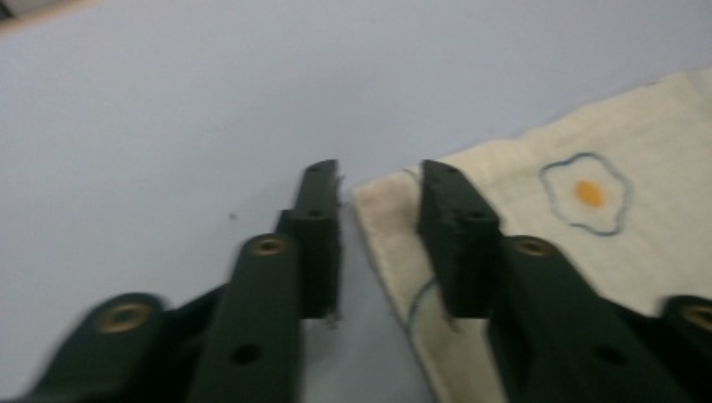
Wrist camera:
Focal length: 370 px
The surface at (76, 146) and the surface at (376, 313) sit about 11.5 cm from each other.
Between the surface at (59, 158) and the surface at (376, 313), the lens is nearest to the surface at (376, 313).
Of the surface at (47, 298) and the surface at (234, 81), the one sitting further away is the surface at (234, 81).
